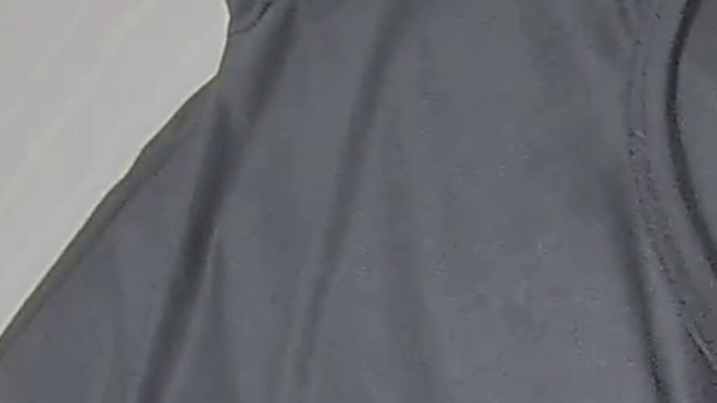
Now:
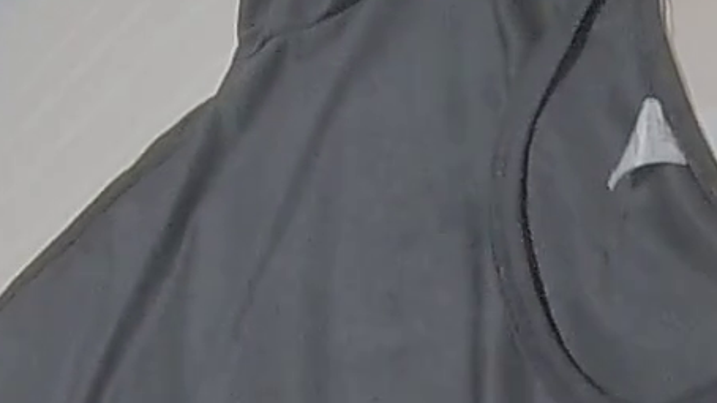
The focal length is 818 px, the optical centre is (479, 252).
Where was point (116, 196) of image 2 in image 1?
[109, 217]
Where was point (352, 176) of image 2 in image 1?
[423, 158]
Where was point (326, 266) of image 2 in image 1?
[411, 278]
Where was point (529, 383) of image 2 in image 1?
out of view
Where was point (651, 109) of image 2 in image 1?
out of view
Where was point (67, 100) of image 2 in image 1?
[29, 112]
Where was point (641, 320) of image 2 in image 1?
out of view
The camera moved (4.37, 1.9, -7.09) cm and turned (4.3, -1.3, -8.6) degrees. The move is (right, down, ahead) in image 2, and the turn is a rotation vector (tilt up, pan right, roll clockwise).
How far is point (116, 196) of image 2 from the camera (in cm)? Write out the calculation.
Same point in image 1: (109, 217)
Lens distortion: too large to triangulate
Depth by eye ~ 48.9 cm
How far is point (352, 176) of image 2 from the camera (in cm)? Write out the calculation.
Same point in image 1: (423, 158)
Lens distortion: small
Corrected for the turn = (423, 158) rotated by (-4.3, 1.3, 8.6) degrees = (452, 214)
Disparity in x = 452 - 352 = 100 px
Pixels from centre = 452 - 479 = -27 px
Depth = (focal length * move right - pixels from centre * move ahead) / disparity = (818 * 4.37 - (-27) * (-7.09)) / 100 = (3574.66 - 191.43) / 100 = 3383.23 / 100 = 33.8 cm
